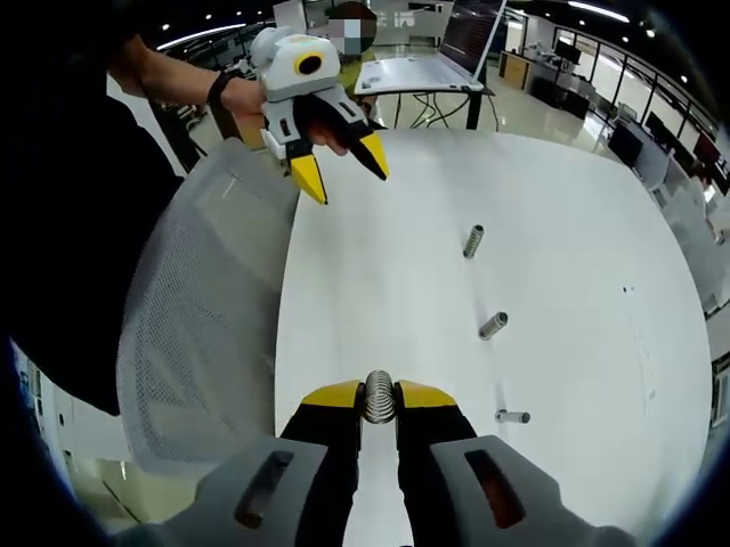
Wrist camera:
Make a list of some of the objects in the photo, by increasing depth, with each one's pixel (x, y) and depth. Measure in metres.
metal cylinder: [502, 416]; 0.204 m
metal cylinder: [500, 320]; 0.215 m
gray mesh chair: [195, 359]; 0.236 m
metal cylinder: [476, 235]; 0.275 m

